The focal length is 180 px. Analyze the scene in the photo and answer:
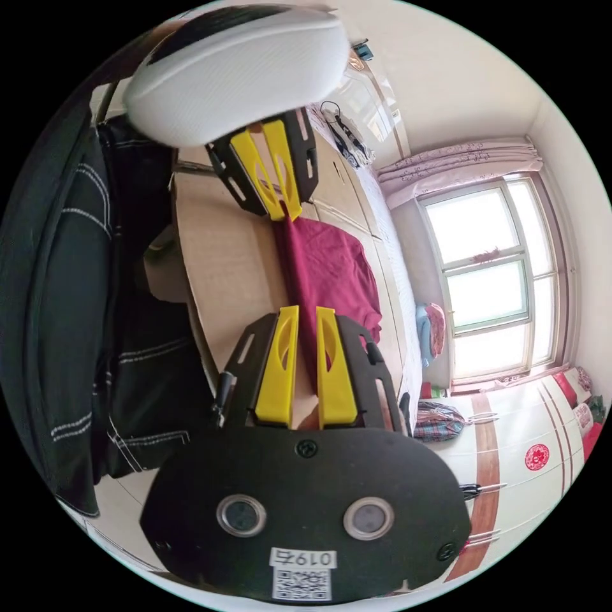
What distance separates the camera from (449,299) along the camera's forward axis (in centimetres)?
264.7

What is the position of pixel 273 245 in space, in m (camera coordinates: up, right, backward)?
(0.119, -0.052, -0.287)

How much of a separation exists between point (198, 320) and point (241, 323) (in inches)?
2.23

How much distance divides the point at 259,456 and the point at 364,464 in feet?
0.104

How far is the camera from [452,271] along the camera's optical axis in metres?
2.520

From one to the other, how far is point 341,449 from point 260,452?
0.082 feet

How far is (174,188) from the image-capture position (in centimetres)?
16.2

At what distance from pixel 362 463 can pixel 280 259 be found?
0.974 feet

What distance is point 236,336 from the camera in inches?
8.44

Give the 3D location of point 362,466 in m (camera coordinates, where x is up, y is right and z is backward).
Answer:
(-0.045, 0.017, -0.040)

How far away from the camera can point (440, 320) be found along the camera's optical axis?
2.281 m

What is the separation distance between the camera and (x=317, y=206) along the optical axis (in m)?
0.464

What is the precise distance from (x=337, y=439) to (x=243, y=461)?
3.0 centimetres

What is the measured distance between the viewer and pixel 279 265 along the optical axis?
0.962 feet

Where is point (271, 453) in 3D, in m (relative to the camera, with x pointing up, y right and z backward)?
(-0.042, -0.010, -0.044)

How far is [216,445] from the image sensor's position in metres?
0.044

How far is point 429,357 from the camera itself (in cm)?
240.6
